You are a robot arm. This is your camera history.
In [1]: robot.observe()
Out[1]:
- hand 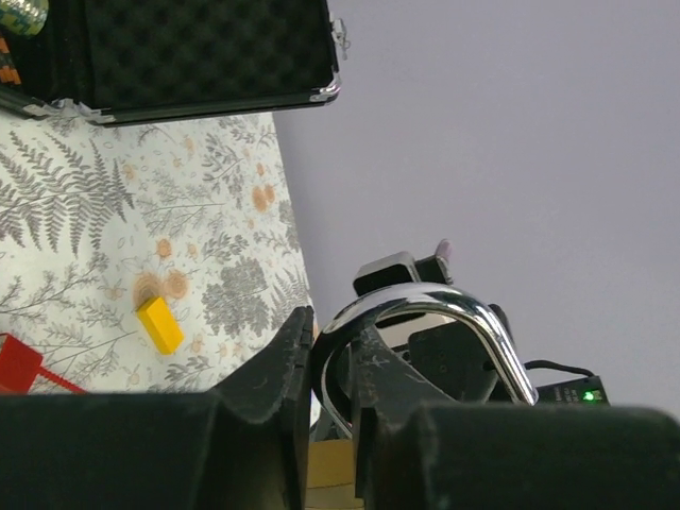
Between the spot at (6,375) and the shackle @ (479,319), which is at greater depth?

I'd go with the spot at (6,375).

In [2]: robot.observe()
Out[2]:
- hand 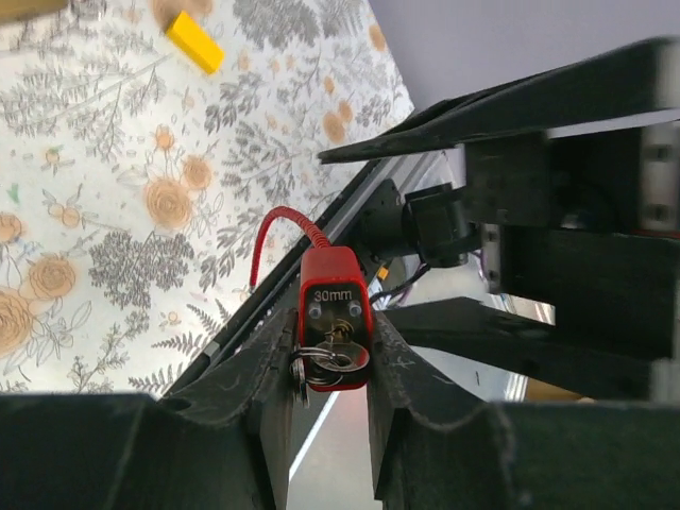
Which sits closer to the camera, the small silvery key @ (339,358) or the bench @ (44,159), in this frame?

The small silvery key is nearer.

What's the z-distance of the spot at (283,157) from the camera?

48.3 cm from the camera.

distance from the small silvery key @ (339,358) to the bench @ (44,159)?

~28.0 cm

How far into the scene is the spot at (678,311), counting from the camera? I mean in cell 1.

I'd estimate 64.2 cm.

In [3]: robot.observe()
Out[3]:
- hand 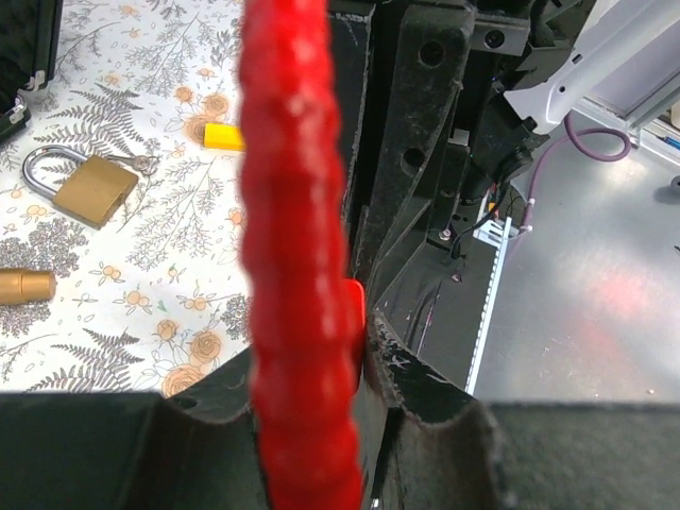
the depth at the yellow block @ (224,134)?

Around 51.9 cm.

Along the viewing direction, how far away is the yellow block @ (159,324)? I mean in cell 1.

Roughly 41.5 cm from the viewpoint.

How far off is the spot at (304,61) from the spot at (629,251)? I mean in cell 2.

Somewhere around 46.4 cm.

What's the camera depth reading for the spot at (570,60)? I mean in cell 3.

The spot at (570,60) sits about 41.3 cm away.

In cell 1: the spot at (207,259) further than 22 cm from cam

Yes.

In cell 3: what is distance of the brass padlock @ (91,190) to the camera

I'd say 44.4 cm.

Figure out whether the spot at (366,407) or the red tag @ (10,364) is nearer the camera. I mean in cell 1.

The spot at (366,407), by the look of it.

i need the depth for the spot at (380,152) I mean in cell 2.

17.6 cm.

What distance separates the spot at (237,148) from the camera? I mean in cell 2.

43.5 cm, roughly.

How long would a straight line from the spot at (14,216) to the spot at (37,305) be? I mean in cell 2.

The distance is about 5.7 cm.

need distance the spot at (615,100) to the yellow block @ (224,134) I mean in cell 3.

That's roughly 62.8 cm.

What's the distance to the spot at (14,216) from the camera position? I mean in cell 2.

Depth: 28.1 cm.

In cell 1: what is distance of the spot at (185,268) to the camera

The spot at (185,268) sits about 48.5 cm away.

